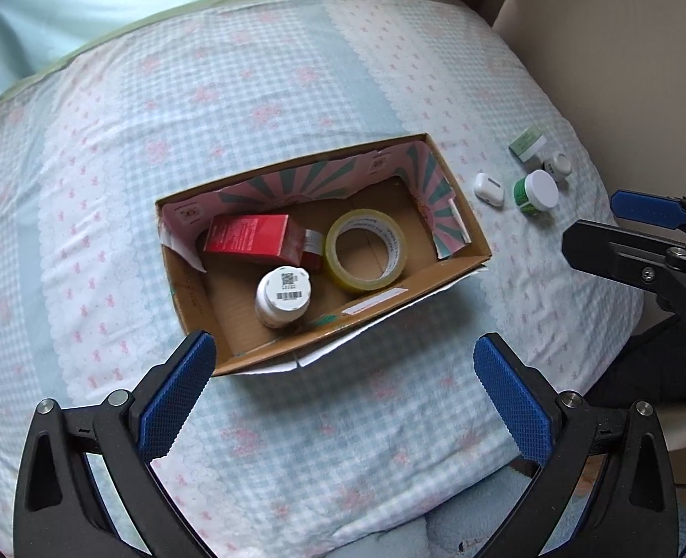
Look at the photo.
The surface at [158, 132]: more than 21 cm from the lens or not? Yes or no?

yes

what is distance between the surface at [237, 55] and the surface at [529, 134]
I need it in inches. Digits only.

20.9

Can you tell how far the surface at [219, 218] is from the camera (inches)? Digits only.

12.4

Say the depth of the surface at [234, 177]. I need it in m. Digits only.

0.271

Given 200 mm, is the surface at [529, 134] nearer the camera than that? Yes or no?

no

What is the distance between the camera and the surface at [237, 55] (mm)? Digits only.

398

